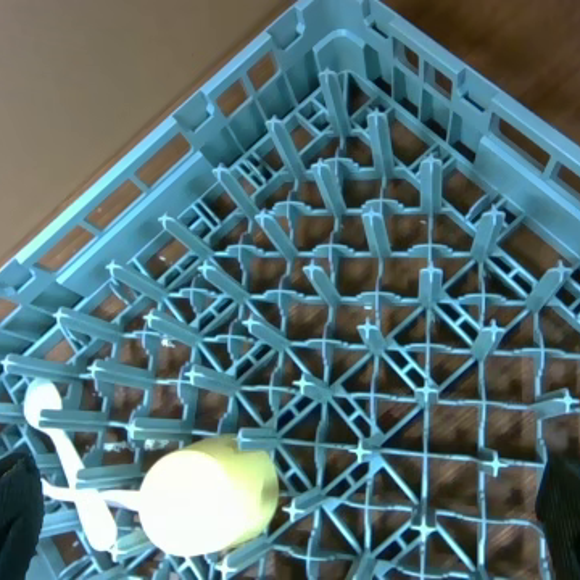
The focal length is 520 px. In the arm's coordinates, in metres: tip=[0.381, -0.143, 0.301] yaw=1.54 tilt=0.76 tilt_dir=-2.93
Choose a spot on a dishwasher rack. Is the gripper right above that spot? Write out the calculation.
Dishwasher rack: at (426, 323)
Going straight down, the gripper lands at: (381, 460)
Offset right in the picture ~ 0.035 m
Offset up in the picture ~ 0.096 m
Picture right, in the arm's axes = (cos(yaw), sin(yaw)) = (cos(1.54), sin(1.54)) = (0.031, 1.000)
Picture up, in the arm's axes = (-sin(yaw), cos(yaw)) = (-1.000, 0.031)
Move = offset right * picture right + offset up * picture up = 0.035 * (0.031, 1.000) + 0.096 * (-1.000, 0.031) = (-0.095, 0.038) m
Goal = tip + move = (0.381, -0.143) + (-0.095, 0.038) = (0.286, -0.105) m
Length of the move = sqrt((-0.095)**2 + 0.038**2) = 0.102 m
Lined up (within 0.02 m)? 0.102 >= 0.02, so no
